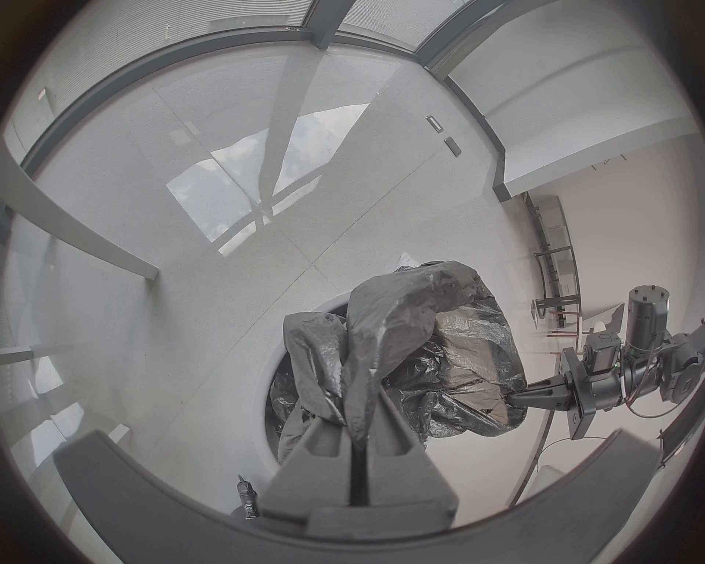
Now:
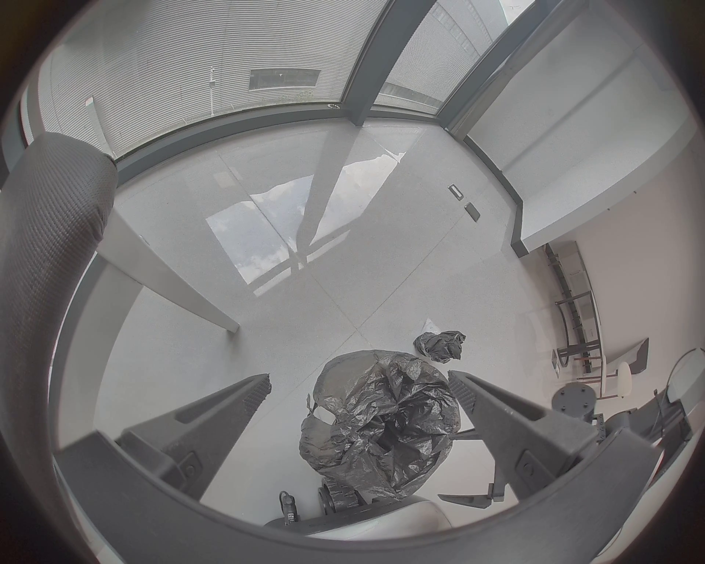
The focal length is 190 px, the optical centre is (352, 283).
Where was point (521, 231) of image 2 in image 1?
[503, 176]
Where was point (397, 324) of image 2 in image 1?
[364, 257]
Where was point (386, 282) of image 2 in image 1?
[349, 206]
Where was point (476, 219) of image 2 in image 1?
[456, 154]
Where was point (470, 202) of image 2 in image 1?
[451, 136]
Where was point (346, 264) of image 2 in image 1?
[297, 184]
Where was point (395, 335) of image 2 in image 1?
[363, 271]
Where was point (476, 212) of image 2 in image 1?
[456, 147]
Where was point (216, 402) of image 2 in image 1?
on the gripper
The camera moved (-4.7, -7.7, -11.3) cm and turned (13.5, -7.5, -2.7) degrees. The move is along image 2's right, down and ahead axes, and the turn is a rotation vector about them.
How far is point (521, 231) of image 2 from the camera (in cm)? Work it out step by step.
Match in image 1: (503, 176)
Lens distortion: too large to triangulate
Depth by eye ~ 122.2 cm
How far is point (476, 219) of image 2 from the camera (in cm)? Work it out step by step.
Match in image 1: (456, 154)
Lens distortion: too large to triangulate
Depth by eye ~ 105.1 cm
